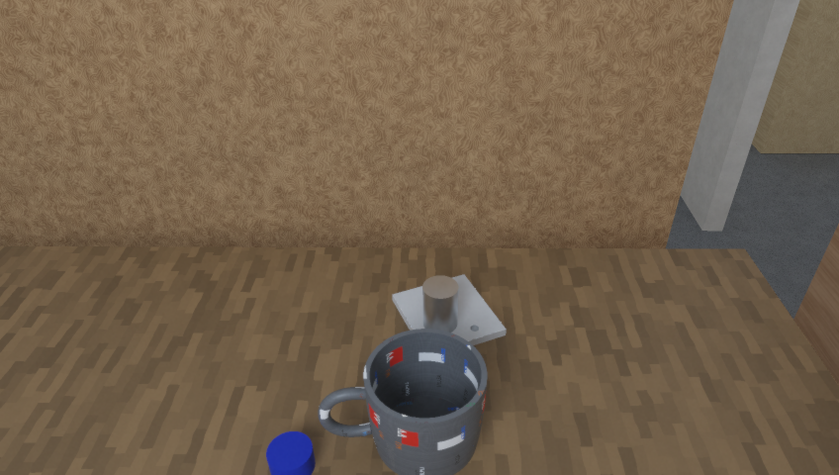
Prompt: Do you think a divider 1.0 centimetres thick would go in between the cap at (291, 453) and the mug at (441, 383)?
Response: yes

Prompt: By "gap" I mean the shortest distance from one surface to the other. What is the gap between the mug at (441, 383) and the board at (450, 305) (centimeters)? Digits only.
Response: 4.1

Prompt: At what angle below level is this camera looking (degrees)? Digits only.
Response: 36

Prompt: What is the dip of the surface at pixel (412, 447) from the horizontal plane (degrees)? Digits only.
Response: 88

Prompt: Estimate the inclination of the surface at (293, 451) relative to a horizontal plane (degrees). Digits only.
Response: 0

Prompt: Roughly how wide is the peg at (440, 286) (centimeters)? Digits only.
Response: 3.6

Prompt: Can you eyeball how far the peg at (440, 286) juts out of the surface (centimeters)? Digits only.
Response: 4.9

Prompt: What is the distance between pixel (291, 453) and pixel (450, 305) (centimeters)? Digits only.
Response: 20.1

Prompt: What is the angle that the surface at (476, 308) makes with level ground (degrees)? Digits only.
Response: 0

